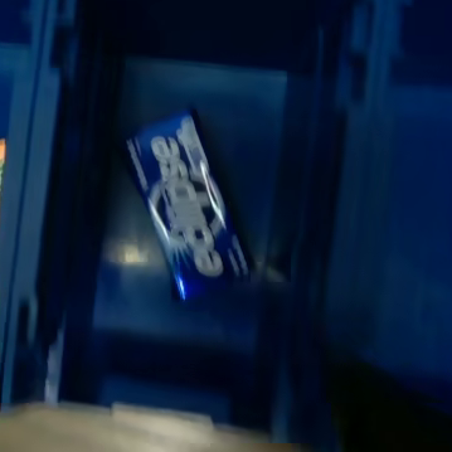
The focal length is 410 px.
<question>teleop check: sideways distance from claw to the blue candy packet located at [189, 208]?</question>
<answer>Right 8 millimetres</answer>
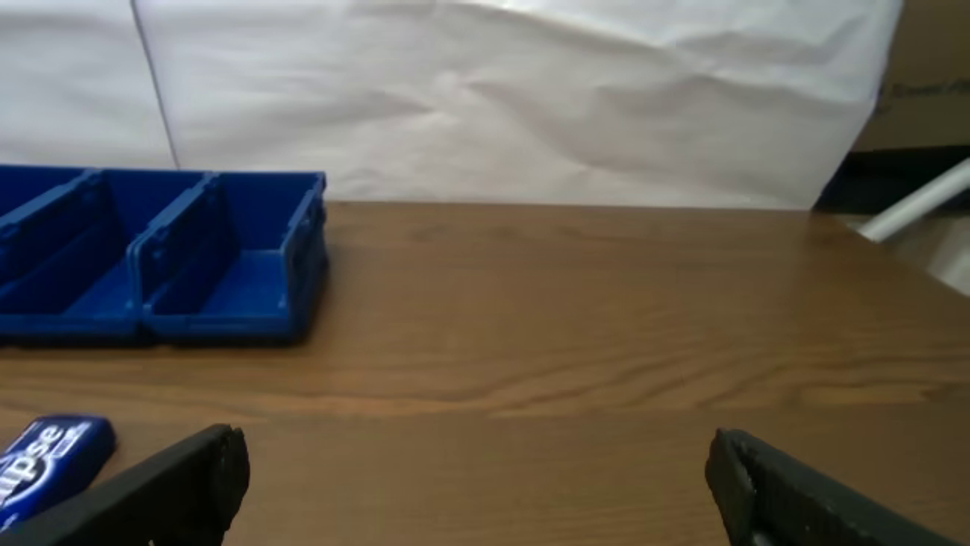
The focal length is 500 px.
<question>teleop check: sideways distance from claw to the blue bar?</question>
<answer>Left 217 millimetres</answer>
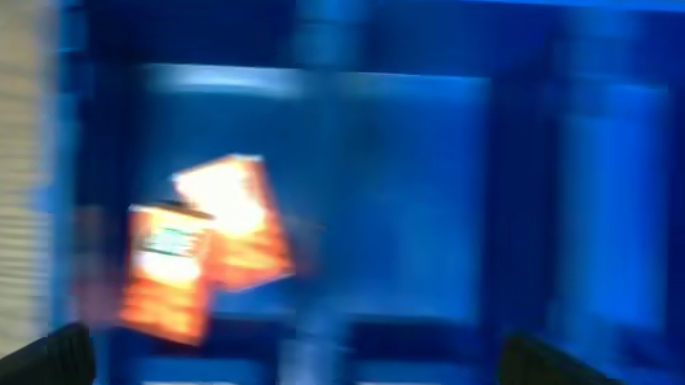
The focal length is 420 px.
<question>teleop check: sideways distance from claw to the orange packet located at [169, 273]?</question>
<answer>Left 60 millimetres</answer>
